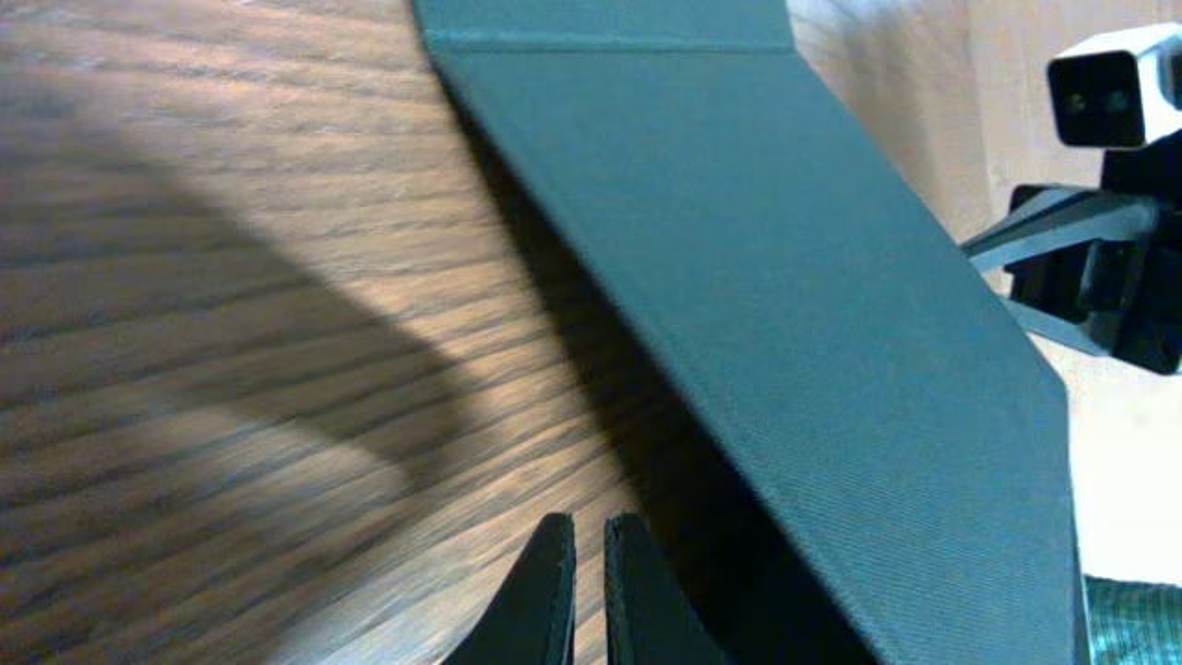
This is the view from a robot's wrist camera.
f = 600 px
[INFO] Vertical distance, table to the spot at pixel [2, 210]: 0.0 in
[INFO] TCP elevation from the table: 1.2 in
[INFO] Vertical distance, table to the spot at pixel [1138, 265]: 4.3 in
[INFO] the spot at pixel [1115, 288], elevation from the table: 4.0 in
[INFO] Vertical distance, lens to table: 3.8 in
